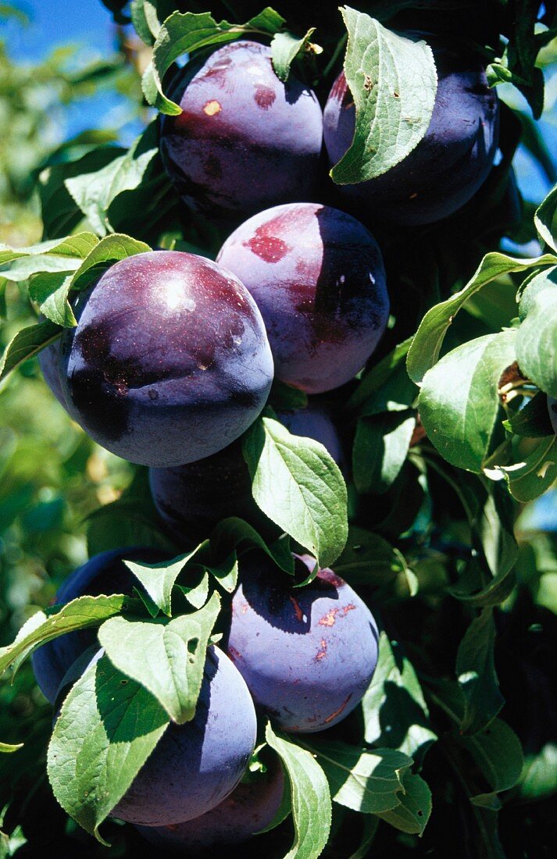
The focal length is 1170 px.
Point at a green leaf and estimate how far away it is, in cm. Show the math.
Pixel: (102, 742)
Edge pixels: (78, 823), (121, 673)
Size in pixels = √((121 − 78)² + (823 − 673)²) = 156 px
Real size ≈ 4.0 cm
Depth = focal length × real size ÷ size in pixels = 1170 × 4.0 ÷ 156 = 30.0 cm
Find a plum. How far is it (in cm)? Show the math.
Pixel: (167, 359)
Edge pixels: (130, 461), (203, 258)
Size in pixels = √((203 − 130)² + (461 − 258)²) = 216 px
Real size ≈ 5.9 cm
Depth = focal length × real size ÷ size in pixels = 1170 × 5.9 ÷ 216 = 32.0 cm
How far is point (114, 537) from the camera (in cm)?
43.9
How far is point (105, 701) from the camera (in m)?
0.307
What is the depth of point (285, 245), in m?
0.352
